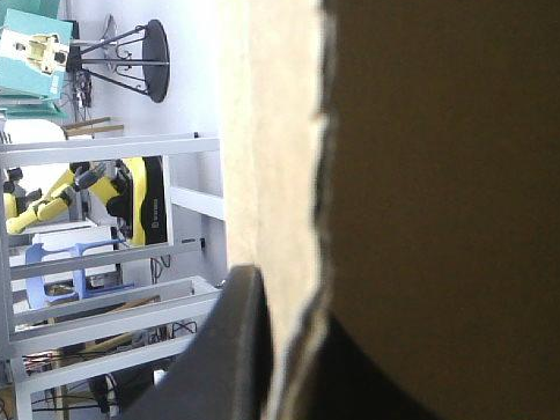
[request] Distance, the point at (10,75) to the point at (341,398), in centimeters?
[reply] 328.7cm.
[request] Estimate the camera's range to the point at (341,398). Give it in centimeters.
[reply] 7.4cm.
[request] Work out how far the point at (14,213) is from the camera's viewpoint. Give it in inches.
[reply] 120.0in.
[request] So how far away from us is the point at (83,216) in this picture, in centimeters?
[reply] 365.9cm.
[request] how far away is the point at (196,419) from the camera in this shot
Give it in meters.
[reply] 0.069m.
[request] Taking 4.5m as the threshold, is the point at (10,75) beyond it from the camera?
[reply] No.
